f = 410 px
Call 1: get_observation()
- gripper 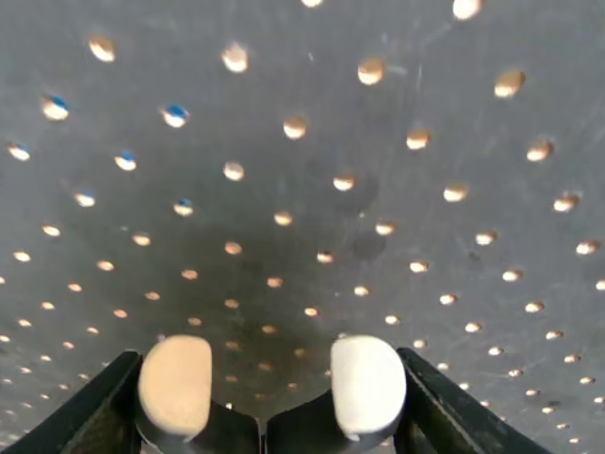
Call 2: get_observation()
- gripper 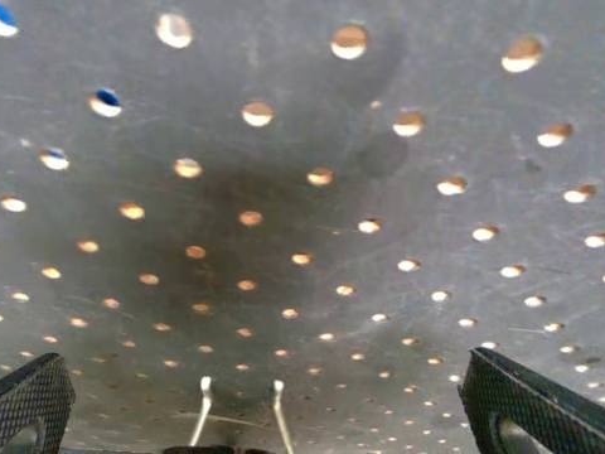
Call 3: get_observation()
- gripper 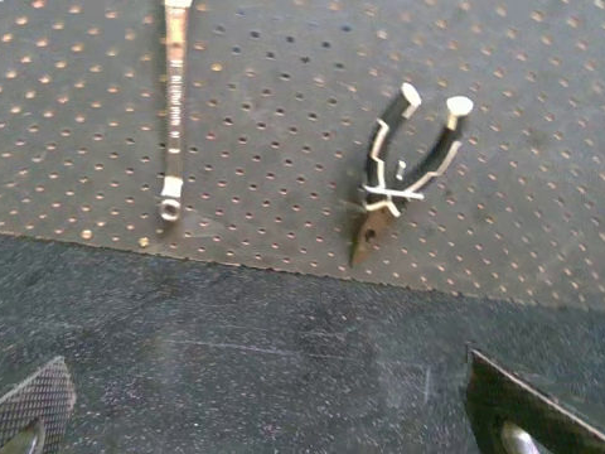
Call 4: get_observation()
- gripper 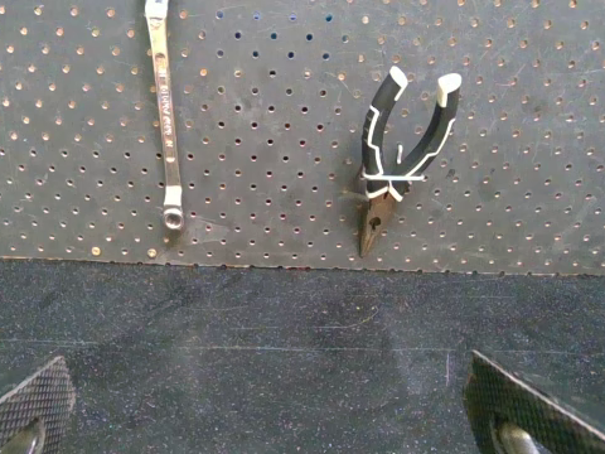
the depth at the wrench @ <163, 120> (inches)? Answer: 11.7 inches
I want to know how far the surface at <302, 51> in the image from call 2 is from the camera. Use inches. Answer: 2.4 inches
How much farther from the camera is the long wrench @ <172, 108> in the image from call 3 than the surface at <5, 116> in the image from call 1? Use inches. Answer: 8.3 inches
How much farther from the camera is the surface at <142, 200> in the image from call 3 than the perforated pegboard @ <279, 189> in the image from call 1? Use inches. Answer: 9.5 inches
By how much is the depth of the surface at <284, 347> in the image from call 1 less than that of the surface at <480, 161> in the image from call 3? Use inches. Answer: 7.9 inches
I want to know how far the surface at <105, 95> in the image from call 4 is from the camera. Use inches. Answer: 11.7 inches
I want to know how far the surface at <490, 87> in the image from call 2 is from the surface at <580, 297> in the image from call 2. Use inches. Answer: 3.0 inches
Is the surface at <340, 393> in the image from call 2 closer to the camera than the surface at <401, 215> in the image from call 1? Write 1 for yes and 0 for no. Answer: 0
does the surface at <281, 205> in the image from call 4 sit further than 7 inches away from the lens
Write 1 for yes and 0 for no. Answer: 1
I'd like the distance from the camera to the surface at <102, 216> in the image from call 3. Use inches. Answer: 13.5 inches
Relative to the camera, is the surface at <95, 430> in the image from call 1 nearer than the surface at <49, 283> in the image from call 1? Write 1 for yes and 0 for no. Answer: 1
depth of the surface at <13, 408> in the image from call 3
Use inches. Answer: 2.9 inches
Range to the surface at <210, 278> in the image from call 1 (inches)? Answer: 4.8 inches
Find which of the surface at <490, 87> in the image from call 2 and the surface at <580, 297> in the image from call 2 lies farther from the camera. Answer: the surface at <580, 297> in the image from call 2
